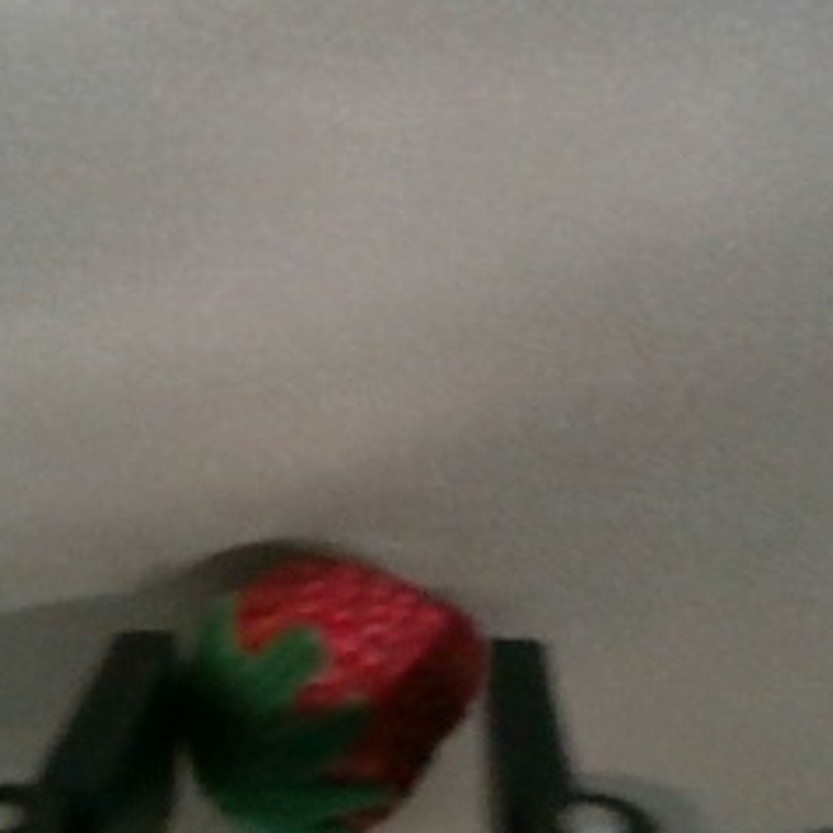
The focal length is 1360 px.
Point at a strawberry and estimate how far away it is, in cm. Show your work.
Position in the image: (334, 701)
Opposite edges: (197, 641), (431, 758)
Span in pixels = sqrt((431 - 197)^2 + (758 - 641)^2) = 262 px
Physical span: about 2.9 cm
Depth = focal length * physical span / span in pixels = 1360 * 2.9 / 262 = 15.1 cm
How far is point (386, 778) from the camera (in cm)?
14.9
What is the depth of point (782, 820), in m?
0.18
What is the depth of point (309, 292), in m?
0.16
